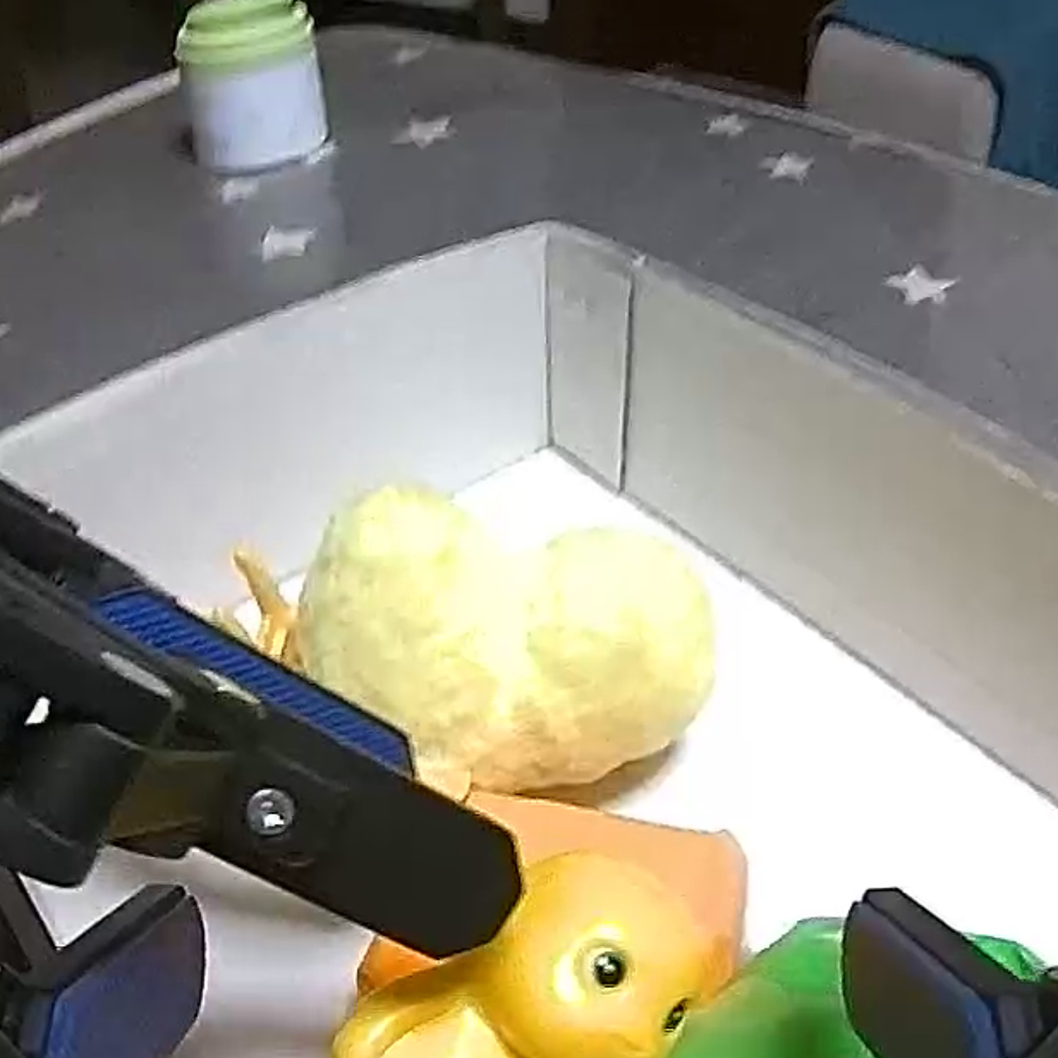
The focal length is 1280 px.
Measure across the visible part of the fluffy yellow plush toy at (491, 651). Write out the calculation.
Actual size: about 9.2 cm
Edge pixels: (257, 604), (707, 696)
Apparent size = sqrt((707 - 257)^2 + (696 - 604)^2) = 459 px
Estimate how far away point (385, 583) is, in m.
0.22
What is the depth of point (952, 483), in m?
0.24
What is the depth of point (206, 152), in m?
0.54
